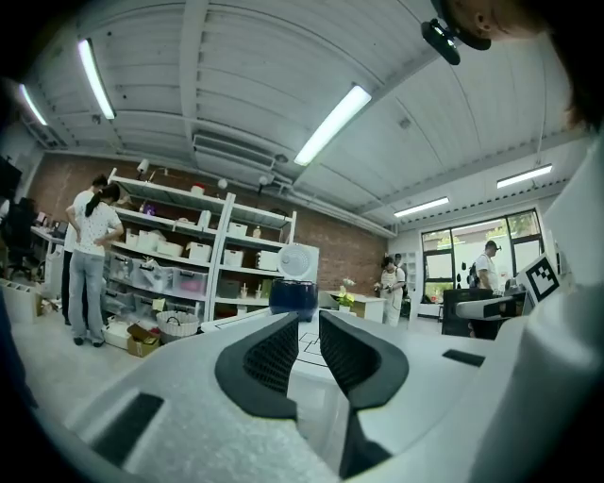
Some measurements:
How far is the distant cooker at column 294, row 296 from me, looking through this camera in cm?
I'd estimate 70 cm.
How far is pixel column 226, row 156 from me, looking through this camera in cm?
I'd estimate 183 cm.
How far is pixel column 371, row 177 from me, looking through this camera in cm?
I'd estimate 244 cm.
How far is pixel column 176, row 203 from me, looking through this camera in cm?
I'd estimate 178 cm.
